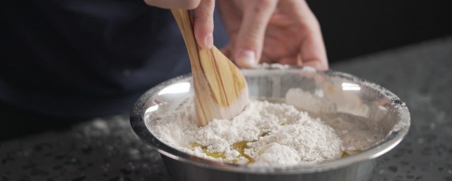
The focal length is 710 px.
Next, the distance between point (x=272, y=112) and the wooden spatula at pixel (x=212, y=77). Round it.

9 centimeters.

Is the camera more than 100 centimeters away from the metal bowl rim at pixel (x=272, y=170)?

No.

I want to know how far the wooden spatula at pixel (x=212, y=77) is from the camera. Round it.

80 centimeters.

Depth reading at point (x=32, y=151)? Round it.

91 centimeters.

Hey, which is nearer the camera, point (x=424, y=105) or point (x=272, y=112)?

Point (x=272, y=112).

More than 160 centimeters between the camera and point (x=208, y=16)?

No.

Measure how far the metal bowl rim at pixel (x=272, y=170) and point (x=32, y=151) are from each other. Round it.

40 centimeters.

